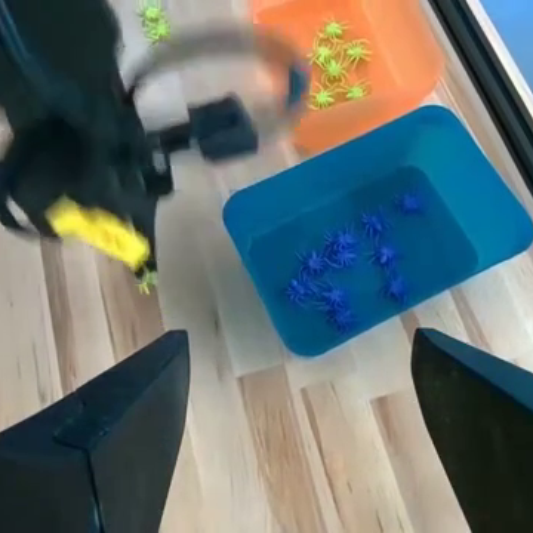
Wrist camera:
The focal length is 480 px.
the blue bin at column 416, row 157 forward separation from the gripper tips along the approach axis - 30.8 cm
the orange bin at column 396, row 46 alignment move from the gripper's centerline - 11.1 cm right / 9.0 cm up
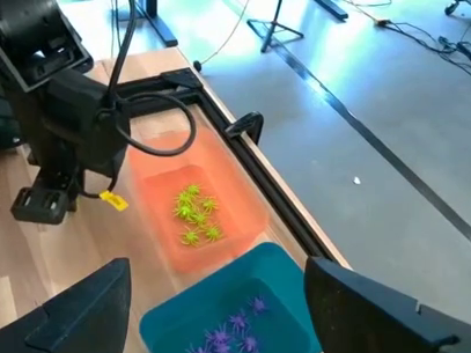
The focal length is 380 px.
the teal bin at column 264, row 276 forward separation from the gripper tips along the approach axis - 31.0 cm
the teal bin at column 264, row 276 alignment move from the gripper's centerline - 8.4 cm right / 18.7 cm down
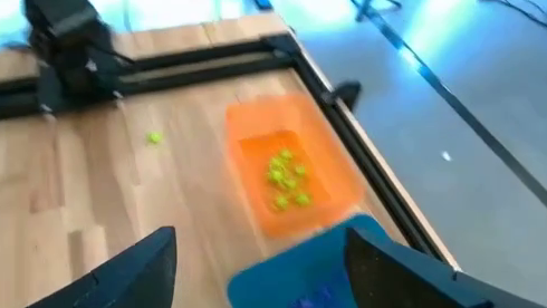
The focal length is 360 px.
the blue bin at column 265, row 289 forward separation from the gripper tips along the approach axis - 24.6 cm
